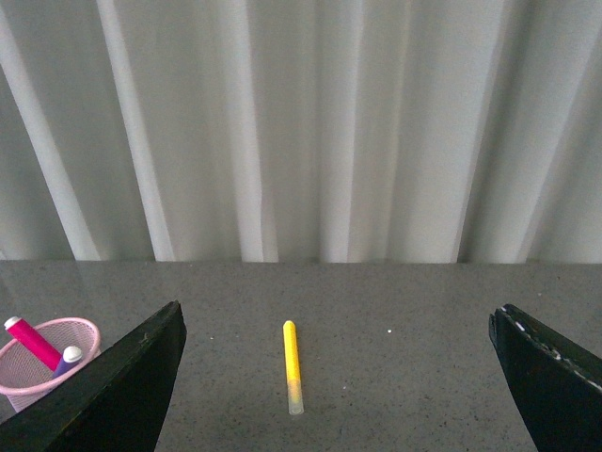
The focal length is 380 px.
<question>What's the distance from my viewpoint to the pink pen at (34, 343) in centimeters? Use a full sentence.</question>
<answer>As far as I can tell, the pink pen at (34, 343) is 36.7 centimetres from the camera.</answer>
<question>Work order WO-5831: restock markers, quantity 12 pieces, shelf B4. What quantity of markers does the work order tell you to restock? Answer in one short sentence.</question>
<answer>The work order calls for 12 pieces.</answer>
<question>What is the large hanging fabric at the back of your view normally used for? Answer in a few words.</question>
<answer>Covering a window or dividing a space.</answer>
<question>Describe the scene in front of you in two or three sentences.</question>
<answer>A dark, speckled surface stretches out in front of a pale grey curtain. A yellow stick-shaped item with a pale end lies on the surface, and a pink container at the left holds a bright pink item and a purple one with a white end. The black fingers of my gripper reach in from both sides.</answer>
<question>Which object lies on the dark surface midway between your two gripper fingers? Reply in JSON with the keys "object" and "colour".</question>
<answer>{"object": "marker", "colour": "yellow"}</answer>
